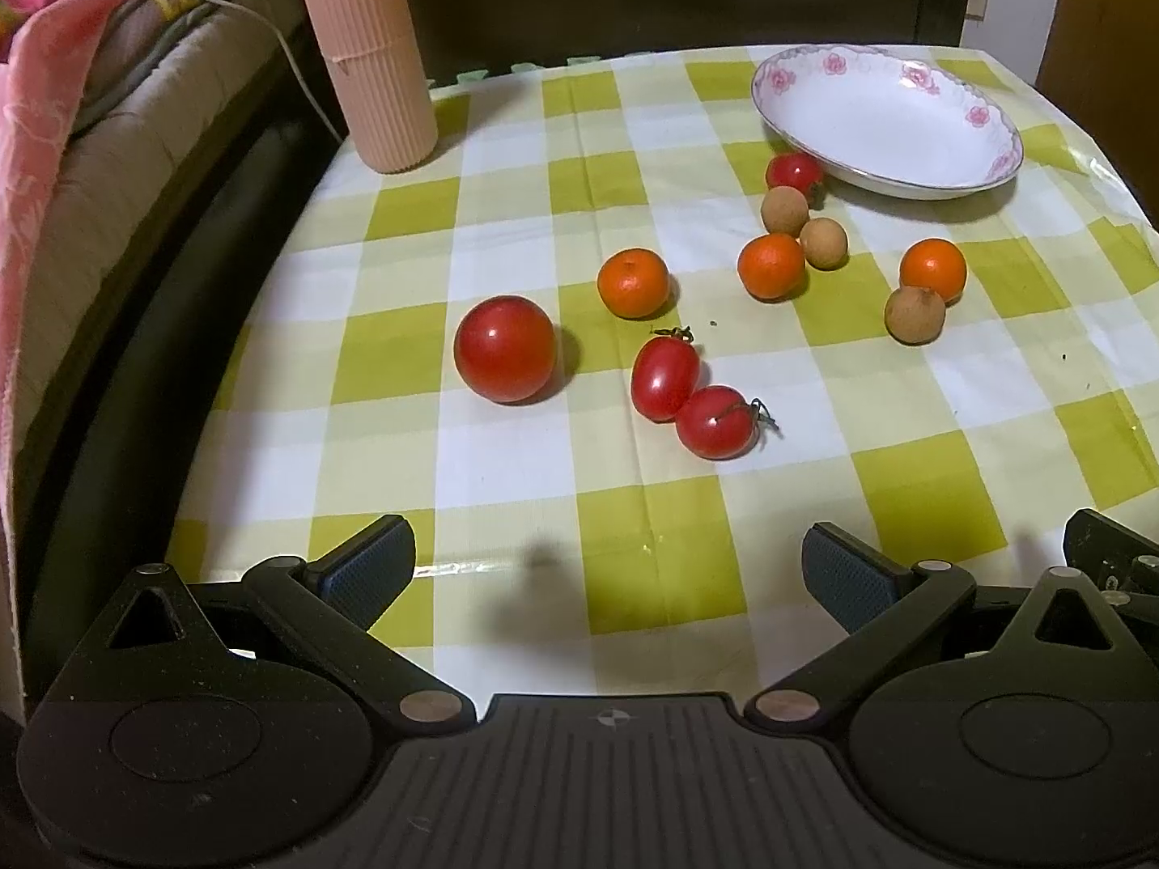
Pushing the floral-rimmed white plate seen at (895,127) to the large tomato seen at (503,346) moves it, in depth from the camera, closer
The move from the tan round fruit seen at (823,240) to the floral-rimmed white plate seen at (895,127) in camera left/right, up/down and forward/back is 3.5 inches right, 4.2 inches up and 2.8 inches forward.
the on-screen vertical direction for getting the floral-rimmed white plate seen at (895,127) to the large tomato seen at (503,346) is down
With respect to the floral-rimmed white plate seen at (895,127), the small orange seen at (634,277) is positioned to the left in the frame.
In this shot, the vertical image direction of the floral-rimmed white plate seen at (895,127) with respect to the small orange seen at (634,277) is up.
The horizontal direction the tan round fruit seen at (823,240) must move in the image to reach the large tomato seen at (503,346) is left.
